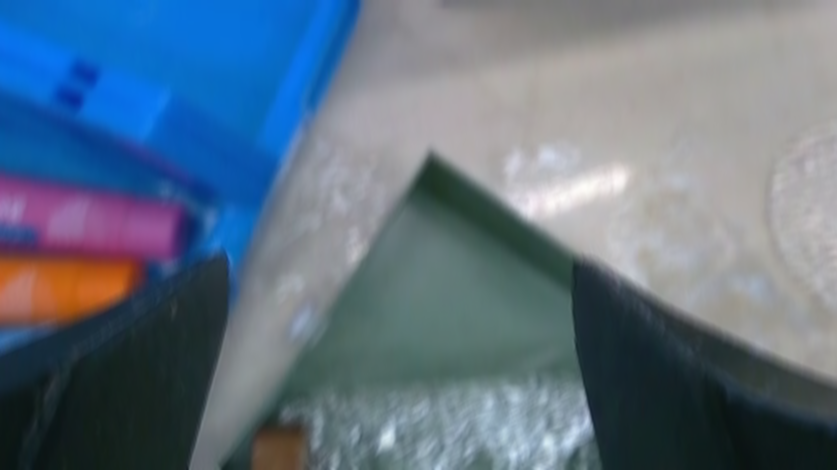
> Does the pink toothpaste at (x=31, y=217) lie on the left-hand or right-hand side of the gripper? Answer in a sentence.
To line up with the pink toothpaste at (x=31, y=217), the gripper must shift left.
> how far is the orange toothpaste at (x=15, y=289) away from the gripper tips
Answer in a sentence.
The orange toothpaste at (x=15, y=289) is located 21.7 cm from the end effector's fingertips.
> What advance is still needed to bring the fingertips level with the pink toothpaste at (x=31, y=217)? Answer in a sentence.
In the pointing direction, the distance still to close between the jaws and the pink toothpaste at (x=31, y=217) is 9.5 cm.
